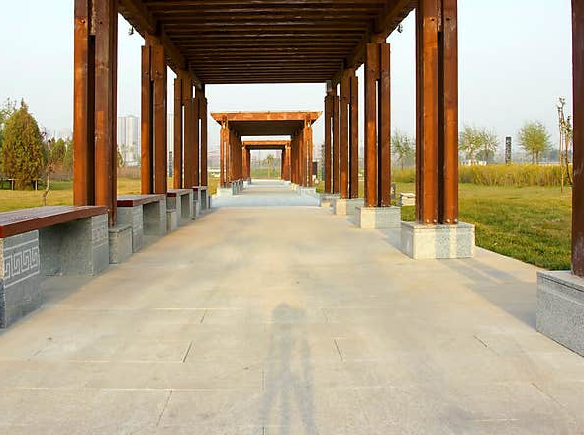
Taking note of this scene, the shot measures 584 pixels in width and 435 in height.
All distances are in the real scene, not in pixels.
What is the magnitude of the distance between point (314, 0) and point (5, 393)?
31.1 feet

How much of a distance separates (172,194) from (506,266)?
28.1 ft

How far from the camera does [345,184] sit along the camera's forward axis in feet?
54.5

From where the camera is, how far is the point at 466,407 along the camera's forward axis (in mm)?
3079

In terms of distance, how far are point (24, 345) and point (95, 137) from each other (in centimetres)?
455

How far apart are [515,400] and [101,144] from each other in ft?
21.9

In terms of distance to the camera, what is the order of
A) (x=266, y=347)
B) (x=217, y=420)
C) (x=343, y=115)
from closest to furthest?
(x=217, y=420)
(x=266, y=347)
(x=343, y=115)

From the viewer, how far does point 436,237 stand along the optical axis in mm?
8279

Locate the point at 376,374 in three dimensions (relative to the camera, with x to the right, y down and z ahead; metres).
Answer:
(0.55, 1.03, 3.58)

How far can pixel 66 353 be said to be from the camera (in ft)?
12.8

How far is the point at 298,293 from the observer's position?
596 cm

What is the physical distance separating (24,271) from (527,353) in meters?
4.29

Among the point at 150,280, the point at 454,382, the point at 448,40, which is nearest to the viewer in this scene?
the point at 454,382

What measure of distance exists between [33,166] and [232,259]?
2562 cm

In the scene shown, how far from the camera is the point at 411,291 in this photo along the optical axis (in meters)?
6.11

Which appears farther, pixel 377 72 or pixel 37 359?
pixel 377 72

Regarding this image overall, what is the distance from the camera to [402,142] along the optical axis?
66811 millimetres

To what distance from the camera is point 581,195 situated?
13.8 ft

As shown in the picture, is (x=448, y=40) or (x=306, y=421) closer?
(x=306, y=421)

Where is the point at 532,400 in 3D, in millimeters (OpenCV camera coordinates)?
(1379, 1052, 3194)

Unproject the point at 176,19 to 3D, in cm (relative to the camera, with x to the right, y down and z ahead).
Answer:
(-270, -464, 1194)

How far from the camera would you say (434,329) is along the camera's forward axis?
15.1ft

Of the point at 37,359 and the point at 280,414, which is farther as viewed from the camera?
the point at 37,359
